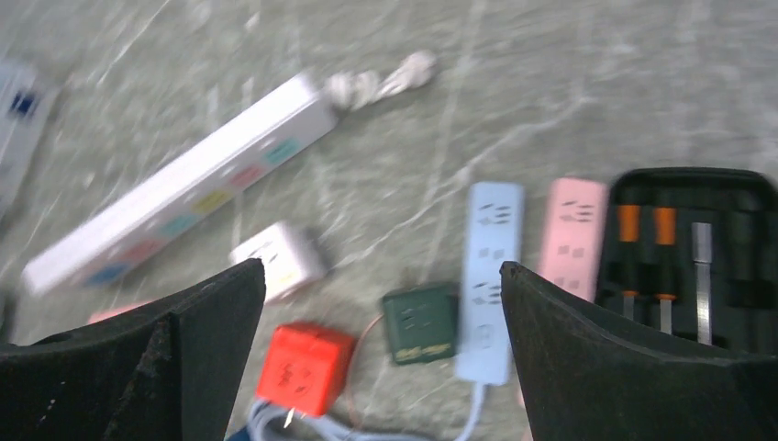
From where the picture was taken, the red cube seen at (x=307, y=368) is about 323 millimetres away.
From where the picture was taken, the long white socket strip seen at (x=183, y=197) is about 348 millimetres away.
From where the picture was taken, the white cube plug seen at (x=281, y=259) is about 340 millimetres away.
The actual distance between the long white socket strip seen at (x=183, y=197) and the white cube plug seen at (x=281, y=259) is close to 103 millimetres.
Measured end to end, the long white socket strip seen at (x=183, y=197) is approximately 299 millimetres.
